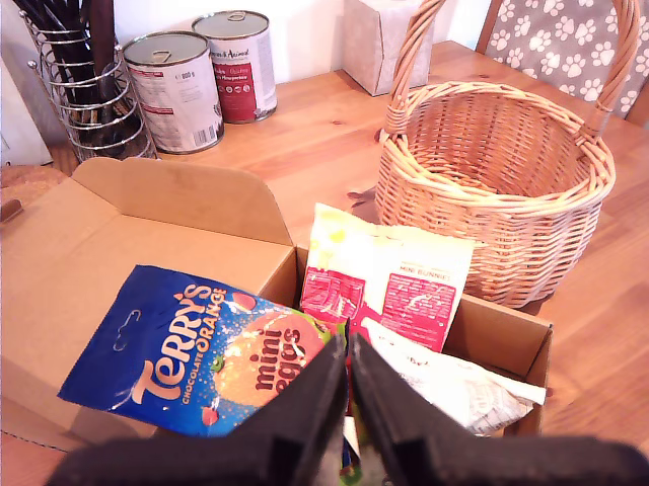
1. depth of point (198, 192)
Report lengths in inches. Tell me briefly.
In camera coordinates, point (198, 192) has a depth of 15.0 inches.
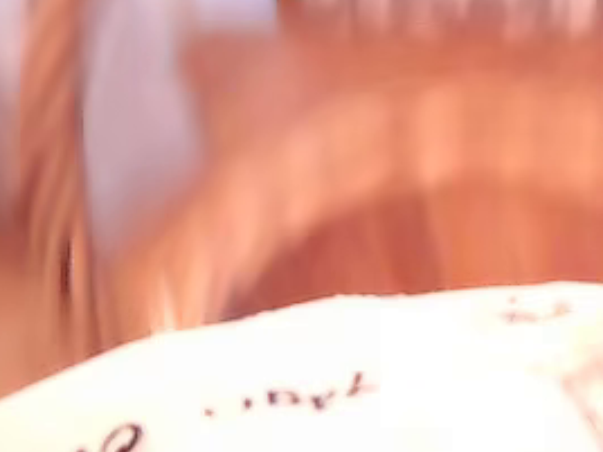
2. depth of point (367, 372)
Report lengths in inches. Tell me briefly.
In camera coordinates, point (367, 372) has a depth of 4.1 inches.
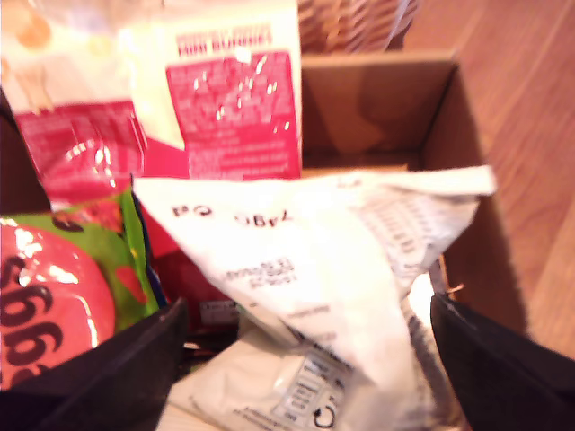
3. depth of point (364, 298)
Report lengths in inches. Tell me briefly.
In camera coordinates, point (364, 298) has a depth of 4.4 inches.
